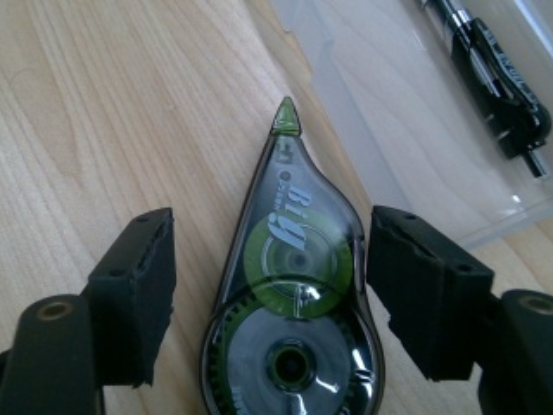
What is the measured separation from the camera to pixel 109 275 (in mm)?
62

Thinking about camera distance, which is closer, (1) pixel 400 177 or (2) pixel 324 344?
(2) pixel 324 344

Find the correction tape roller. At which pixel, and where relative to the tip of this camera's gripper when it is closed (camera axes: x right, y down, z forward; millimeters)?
(289, 286), offset (5, 11, -26)

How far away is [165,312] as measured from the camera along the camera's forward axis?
0.080 meters

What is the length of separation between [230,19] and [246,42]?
11 millimetres

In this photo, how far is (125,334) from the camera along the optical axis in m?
0.063

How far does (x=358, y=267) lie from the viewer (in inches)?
3.61

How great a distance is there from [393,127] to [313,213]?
0.064 metres

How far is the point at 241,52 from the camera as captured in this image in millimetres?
135

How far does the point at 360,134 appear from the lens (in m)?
0.135

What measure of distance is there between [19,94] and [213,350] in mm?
105

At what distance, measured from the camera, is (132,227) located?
8.0cm

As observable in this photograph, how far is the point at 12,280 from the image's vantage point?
10.3 cm

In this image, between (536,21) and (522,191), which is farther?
(536,21)

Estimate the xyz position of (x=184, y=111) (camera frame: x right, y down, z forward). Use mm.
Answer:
(-32, -33, 126)

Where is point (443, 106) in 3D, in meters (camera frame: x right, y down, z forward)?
(0.061, -0.037, 0.144)

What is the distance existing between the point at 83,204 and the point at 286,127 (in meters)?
0.067
